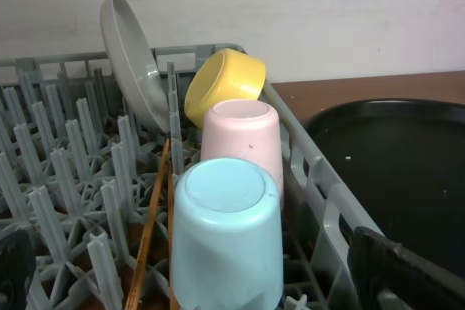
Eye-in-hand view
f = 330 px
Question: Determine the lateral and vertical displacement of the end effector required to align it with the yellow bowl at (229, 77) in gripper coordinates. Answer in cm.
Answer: 4 centimeters right, 3 centimeters down

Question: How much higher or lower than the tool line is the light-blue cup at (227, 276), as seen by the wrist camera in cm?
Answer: 7 centimeters down

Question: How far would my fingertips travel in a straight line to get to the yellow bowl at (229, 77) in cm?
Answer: Roughly 28 centimeters

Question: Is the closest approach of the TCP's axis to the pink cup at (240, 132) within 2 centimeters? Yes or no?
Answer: No

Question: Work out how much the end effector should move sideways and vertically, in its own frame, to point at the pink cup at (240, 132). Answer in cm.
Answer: 3 centimeters right, 3 centimeters down

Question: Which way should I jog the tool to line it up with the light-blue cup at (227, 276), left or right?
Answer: Right

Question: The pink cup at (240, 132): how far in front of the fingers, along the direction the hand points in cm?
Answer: Roughly 14 centimeters

